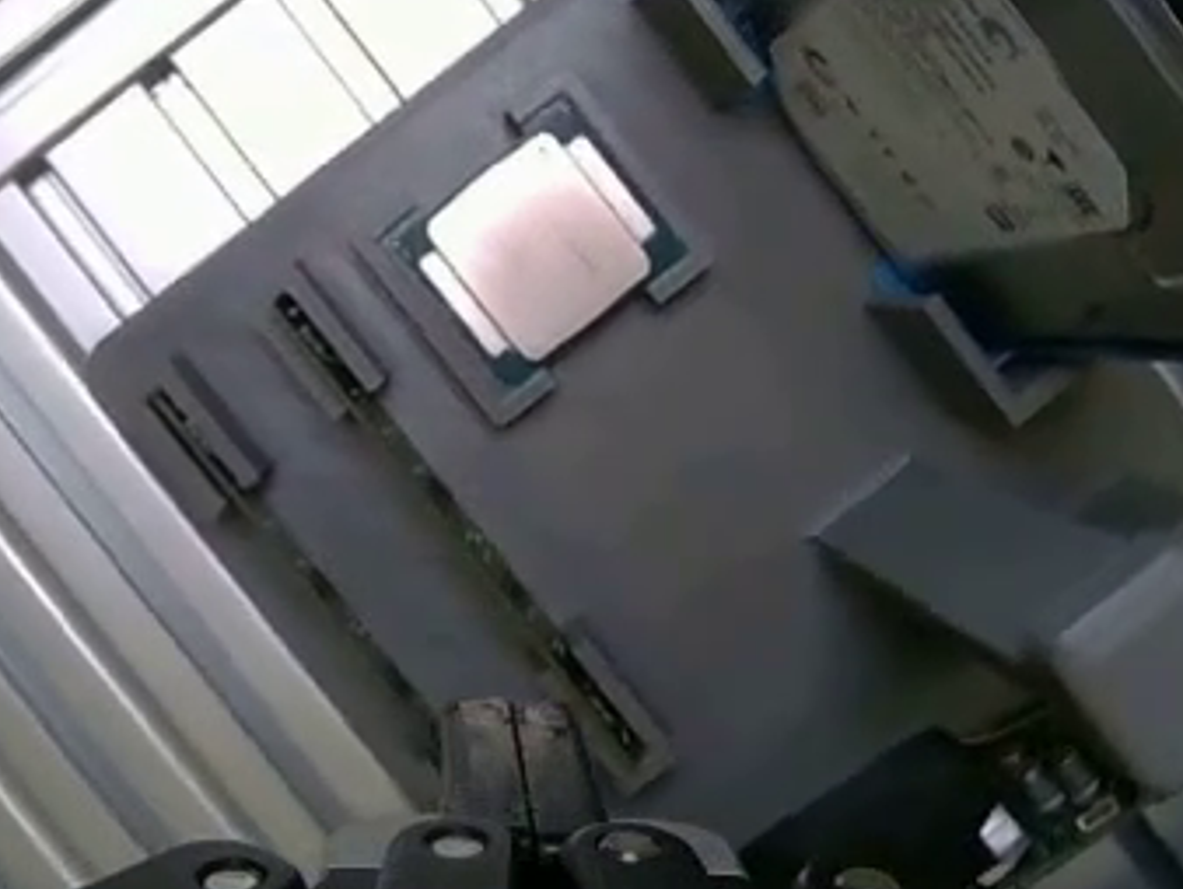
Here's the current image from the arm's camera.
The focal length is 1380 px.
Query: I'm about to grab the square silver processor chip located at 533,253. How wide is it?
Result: 4.9 cm
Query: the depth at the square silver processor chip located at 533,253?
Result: 31.8 cm
